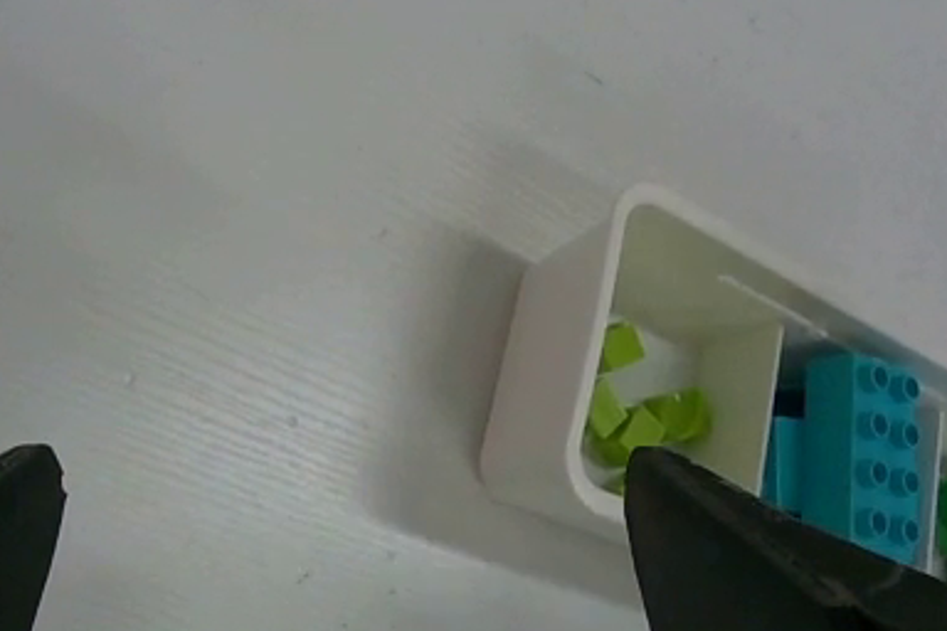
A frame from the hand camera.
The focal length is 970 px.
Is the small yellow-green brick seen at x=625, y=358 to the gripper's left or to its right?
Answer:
right
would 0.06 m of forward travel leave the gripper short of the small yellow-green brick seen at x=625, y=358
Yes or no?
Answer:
Yes.
